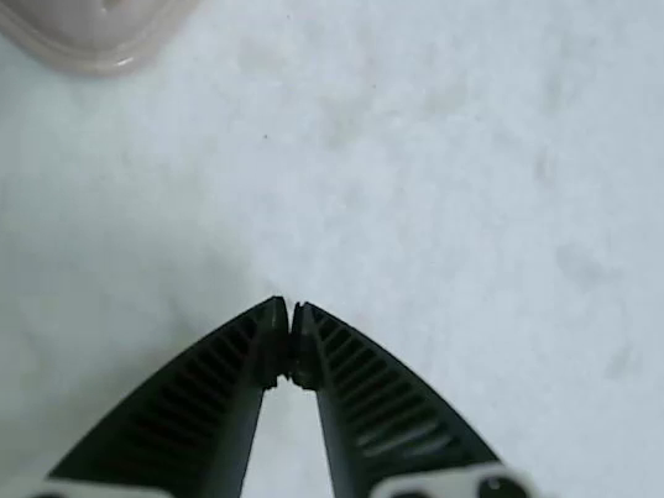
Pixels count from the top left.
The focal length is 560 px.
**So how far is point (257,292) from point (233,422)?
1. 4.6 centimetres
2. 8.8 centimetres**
2

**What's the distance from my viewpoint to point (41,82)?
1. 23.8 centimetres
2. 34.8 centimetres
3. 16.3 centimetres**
3

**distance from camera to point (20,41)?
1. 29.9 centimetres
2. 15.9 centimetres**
2

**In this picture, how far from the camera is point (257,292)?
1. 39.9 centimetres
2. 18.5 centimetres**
2

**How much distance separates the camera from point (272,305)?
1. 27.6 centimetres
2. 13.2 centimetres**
2

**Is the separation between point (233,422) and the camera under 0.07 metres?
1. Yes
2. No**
2

